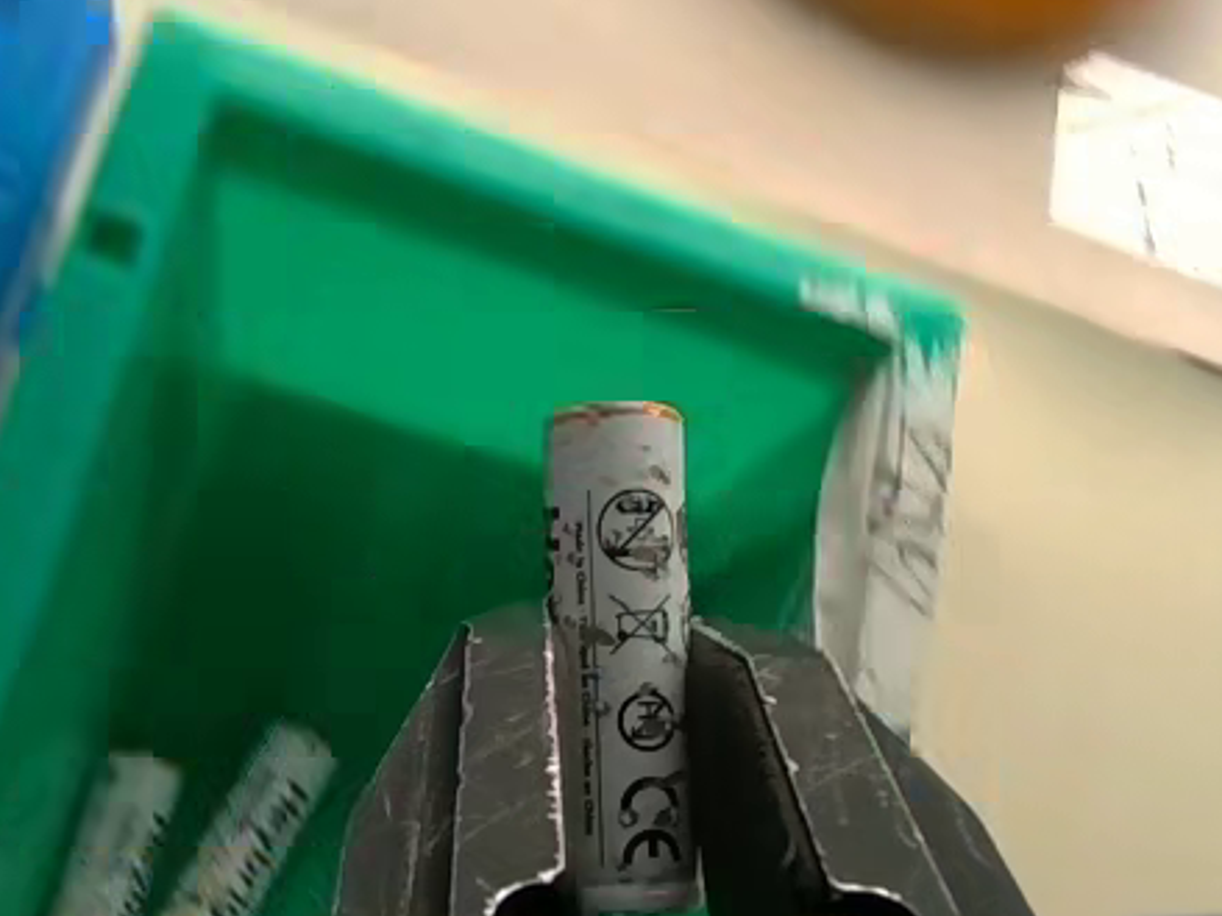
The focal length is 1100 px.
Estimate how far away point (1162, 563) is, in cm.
27.5
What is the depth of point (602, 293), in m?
0.16
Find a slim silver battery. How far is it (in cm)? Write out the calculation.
Location: (619, 552)
Edge pixels: (612, 405), (630, 912)
Size in pixels = sqrt((630 - 612)^2 + (912 - 405)^2) = 507 px
True size ≈ 4.7 cm
Depth = focal length * true size / size in pixels = 1100 * 4.7 / 507 = 10.2 cm
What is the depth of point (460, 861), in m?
0.06
